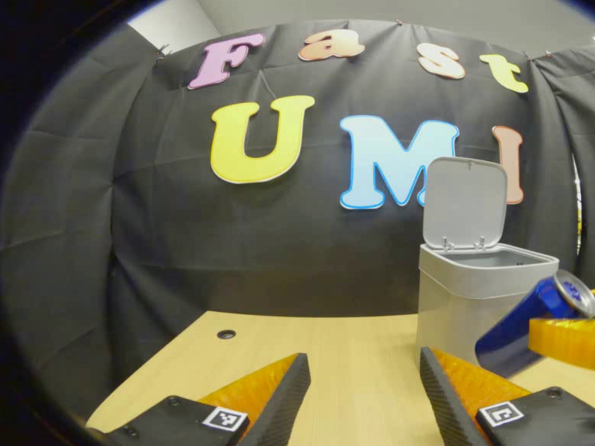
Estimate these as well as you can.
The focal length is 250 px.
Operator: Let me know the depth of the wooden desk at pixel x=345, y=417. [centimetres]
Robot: 29.3 cm
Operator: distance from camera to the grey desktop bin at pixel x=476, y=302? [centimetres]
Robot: 25.8 cm
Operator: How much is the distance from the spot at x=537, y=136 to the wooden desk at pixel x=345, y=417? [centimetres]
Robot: 124.4 cm
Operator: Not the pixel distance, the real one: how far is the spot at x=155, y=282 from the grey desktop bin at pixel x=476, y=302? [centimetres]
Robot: 103.3 cm
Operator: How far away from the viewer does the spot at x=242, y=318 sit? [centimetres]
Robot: 76.3 cm
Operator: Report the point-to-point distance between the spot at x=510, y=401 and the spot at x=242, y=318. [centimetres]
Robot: 82.4 cm
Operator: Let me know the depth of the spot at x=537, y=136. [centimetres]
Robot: 58.3 cm
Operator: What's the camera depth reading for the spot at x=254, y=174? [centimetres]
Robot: 76.0 cm
